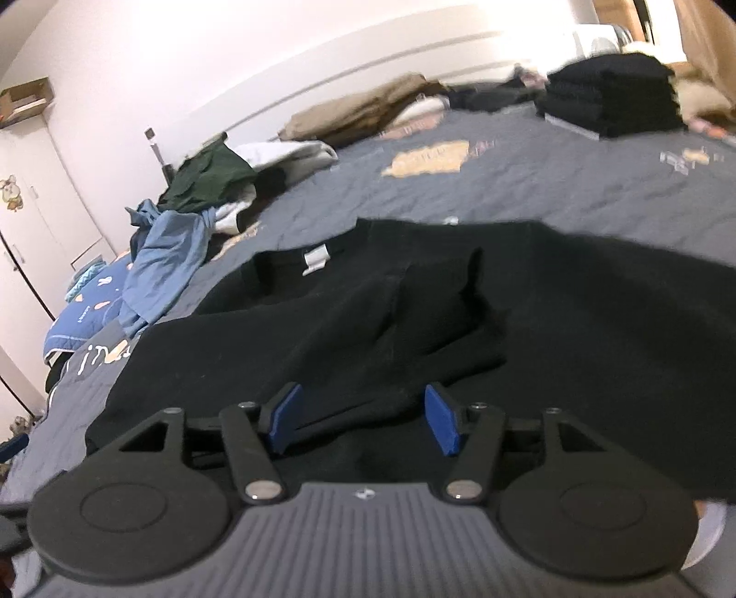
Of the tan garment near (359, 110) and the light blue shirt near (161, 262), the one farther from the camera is the tan garment.
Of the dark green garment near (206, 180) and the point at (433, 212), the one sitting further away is the dark green garment near (206, 180).
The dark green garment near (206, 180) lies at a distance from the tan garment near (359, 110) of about 63.0 cm.
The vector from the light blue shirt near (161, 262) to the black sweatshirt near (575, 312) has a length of 74.5 cm.
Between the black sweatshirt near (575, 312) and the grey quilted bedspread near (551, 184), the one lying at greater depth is the grey quilted bedspread.
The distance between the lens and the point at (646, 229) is 24.9 cm.
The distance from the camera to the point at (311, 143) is 94.6 cm.
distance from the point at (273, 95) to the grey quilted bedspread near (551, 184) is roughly 146.9 cm
